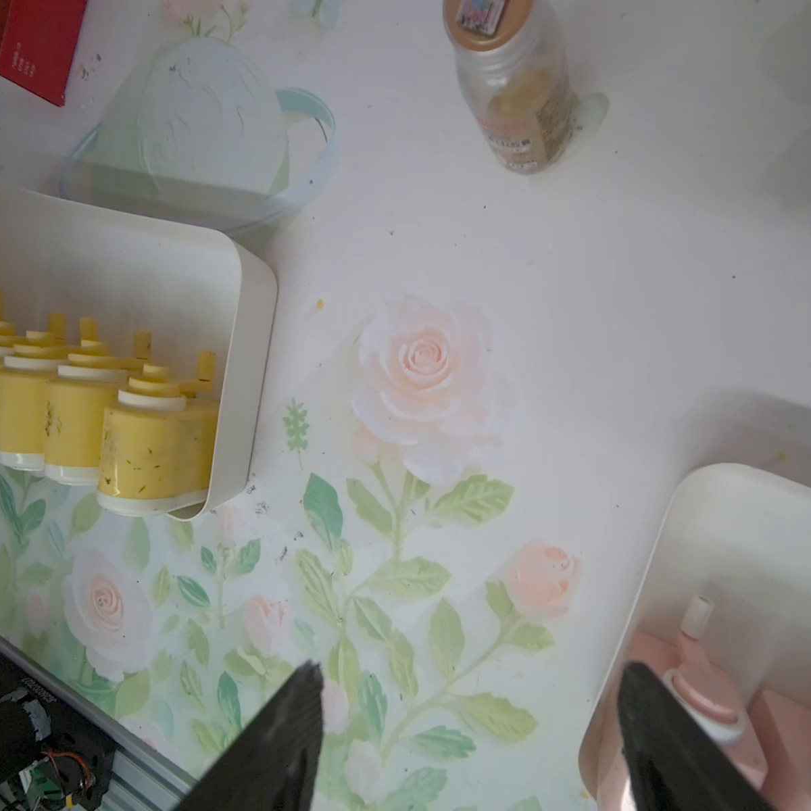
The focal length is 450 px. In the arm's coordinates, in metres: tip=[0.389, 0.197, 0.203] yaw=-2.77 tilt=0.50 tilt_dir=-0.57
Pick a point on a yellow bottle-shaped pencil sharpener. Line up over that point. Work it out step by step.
Yellow bottle-shaped pencil sharpener: pixel (160, 426)
Where the gripper would land: (571, 492)
Gap right in the picture ≈ -0.239 m
Gap up in the picture ≈ 0.037 m
Picture right, in the arm's axes = (cos(yaw), sin(yaw)) = (cos(-2.77), sin(-2.77)) = (-0.932, -0.363)
Picture up, in the arm's axes = (-sin(yaw), cos(yaw)) = (0.363, -0.932)
Move = gap right · picture right + gap up · picture up = -0.239 · (-0.932, -0.363) + 0.037 · (0.363, -0.932) = (0.236, 0.052) m
New position = tip + move = (0.389, 0.197) + (0.236, 0.052) = (0.625, 0.249) m
Length of the move = √(0.236² + 0.052²) = 0.242 m
Lined up already (within 0.02 m)? 0.242 ≥ 0.02, so no
